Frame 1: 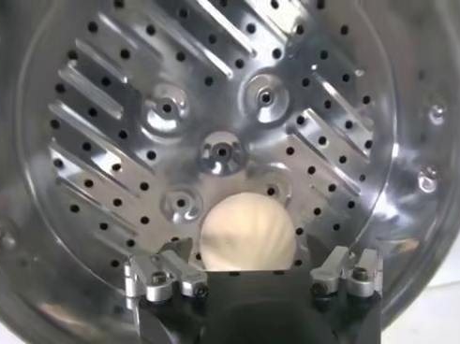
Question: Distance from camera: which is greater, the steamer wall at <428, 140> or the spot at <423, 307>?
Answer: spot at <423, 307>

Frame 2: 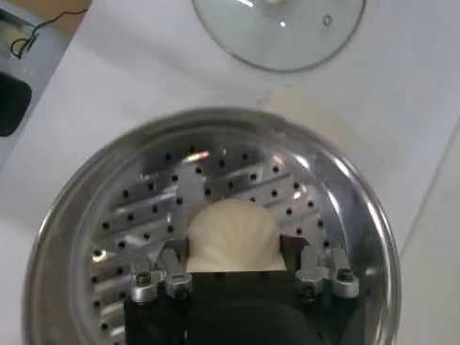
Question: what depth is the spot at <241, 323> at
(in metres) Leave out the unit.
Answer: 0.132

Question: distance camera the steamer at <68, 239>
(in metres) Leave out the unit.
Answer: 0.266

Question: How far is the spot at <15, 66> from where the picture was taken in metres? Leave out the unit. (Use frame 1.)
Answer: 0.194

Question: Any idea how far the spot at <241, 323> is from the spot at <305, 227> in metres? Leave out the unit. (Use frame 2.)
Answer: 0.195

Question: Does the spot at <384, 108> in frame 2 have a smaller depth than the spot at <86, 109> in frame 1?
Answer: no

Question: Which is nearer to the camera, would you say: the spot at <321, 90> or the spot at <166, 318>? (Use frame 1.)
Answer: spot at <166, 318>

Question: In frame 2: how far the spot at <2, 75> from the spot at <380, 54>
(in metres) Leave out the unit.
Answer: 0.939

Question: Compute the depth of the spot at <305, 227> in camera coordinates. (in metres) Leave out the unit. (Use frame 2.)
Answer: 0.313

